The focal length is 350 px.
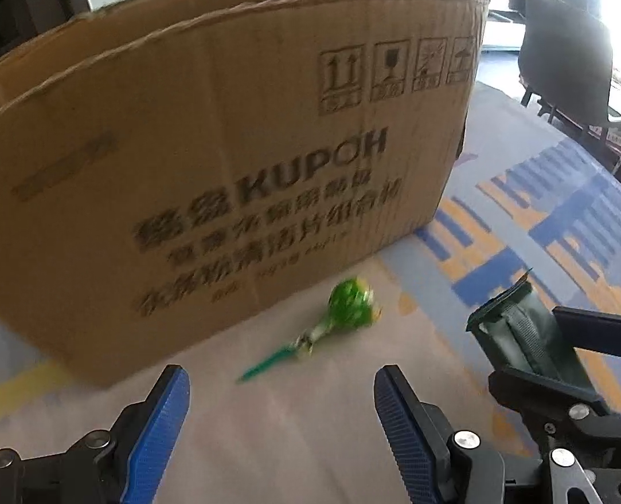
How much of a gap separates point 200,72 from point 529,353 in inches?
6.26

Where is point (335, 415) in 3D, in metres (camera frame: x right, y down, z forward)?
(0.013, 0.076, 0.153)

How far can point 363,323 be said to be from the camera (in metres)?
0.169

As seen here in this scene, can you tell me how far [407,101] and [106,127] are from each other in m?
0.108

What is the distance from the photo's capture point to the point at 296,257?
166 millimetres

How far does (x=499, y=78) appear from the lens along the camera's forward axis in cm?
211.2

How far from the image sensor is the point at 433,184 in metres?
0.189

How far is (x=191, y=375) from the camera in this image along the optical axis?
16.6 cm

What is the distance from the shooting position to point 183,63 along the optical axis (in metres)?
0.076

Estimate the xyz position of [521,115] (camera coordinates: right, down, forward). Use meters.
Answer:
(0.244, -0.161, 0.332)

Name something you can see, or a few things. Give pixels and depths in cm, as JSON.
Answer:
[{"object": "green wrapped lollipop", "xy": [346, 307], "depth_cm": 16.8}, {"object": "open cardboard box", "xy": [183, 166], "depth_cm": 9.9}]

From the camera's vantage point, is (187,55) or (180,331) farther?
(180,331)

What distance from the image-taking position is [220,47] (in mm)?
78

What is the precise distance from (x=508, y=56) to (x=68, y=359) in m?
3.528

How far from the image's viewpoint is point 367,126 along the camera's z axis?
12.8cm

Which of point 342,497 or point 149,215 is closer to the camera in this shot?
point 149,215

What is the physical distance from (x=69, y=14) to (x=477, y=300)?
4.587 feet

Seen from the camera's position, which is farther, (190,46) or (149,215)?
(149,215)
